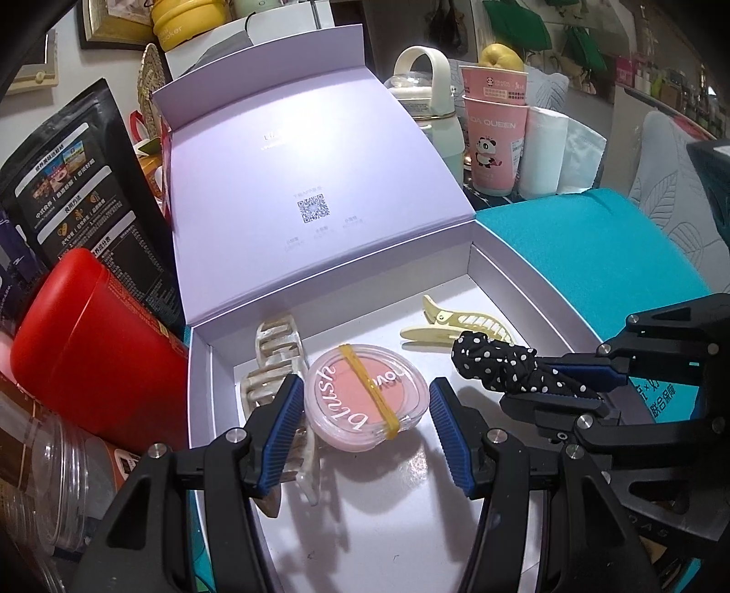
Q1. Work out how far the blush compact is from the camera's viewpoint. I need it in centimetres.
A1. Roughly 11.3 centimeters.

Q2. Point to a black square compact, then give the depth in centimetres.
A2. No black square compact in view.

